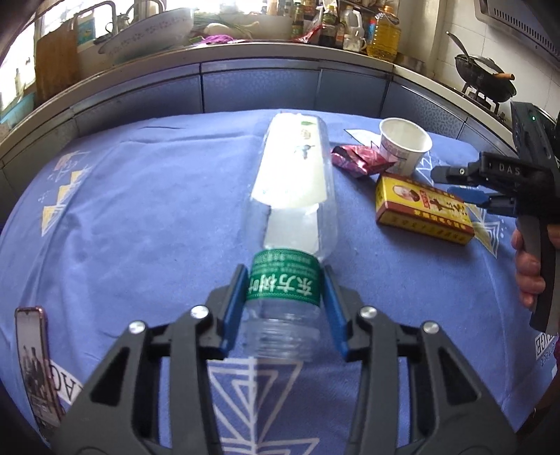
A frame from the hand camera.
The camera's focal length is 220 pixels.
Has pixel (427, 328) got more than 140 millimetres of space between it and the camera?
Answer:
Nope
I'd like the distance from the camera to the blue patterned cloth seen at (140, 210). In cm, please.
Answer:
Close to 18.6 centimetres.
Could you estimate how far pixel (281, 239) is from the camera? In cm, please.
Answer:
About 11.6 centimetres from the camera.
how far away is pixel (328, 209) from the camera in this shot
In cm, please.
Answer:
Roughly 13.1 centimetres.
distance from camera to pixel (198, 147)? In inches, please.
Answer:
I'd estimate 10.3 inches.
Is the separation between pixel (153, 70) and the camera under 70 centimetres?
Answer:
Yep
